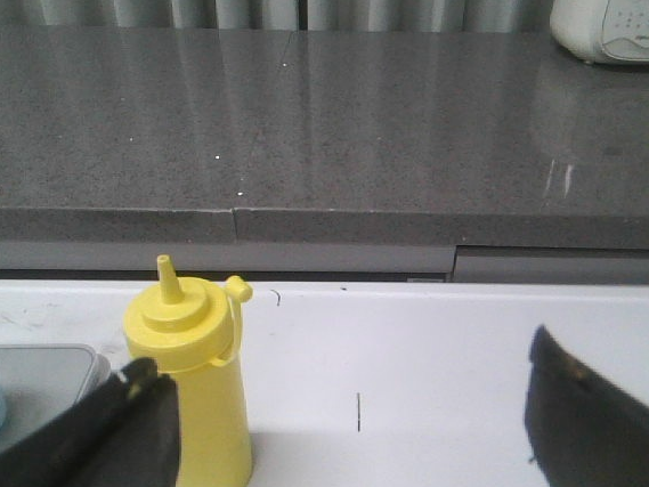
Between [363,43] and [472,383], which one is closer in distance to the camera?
[472,383]

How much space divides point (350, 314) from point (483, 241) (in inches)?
5.92

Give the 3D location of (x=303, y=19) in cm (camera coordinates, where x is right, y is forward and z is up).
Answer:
(-3.9, 107.4, 42.6)

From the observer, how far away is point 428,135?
685mm

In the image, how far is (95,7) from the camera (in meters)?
1.098

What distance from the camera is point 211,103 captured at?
768 millimetres

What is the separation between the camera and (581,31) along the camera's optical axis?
870 millimetres

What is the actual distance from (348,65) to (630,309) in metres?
0.560

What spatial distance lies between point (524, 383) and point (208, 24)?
2.998 feet

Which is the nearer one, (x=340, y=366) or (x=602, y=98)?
(x=340, y=366)

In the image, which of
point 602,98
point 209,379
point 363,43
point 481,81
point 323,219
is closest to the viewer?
point 209,379

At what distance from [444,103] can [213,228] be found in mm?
390

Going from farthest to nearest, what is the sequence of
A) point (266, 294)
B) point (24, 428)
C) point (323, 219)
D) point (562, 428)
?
point (266, 294) > point (323, 219) > point (24, 428) > point (562, 428)

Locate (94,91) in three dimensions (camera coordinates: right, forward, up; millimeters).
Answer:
(-323, 801, 213)

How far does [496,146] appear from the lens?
2.157ft

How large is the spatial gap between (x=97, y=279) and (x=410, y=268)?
33.6cm

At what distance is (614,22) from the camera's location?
32.18 inches

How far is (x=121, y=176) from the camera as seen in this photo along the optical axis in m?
0.600

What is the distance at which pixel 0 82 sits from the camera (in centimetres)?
83.1

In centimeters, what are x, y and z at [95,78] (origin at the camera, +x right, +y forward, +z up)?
(-34.1, 85.0, 24.7)

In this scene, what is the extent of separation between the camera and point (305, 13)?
106.6 centimetres

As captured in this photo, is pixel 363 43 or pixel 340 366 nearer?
pixel 340 366

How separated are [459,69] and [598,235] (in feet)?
1.443
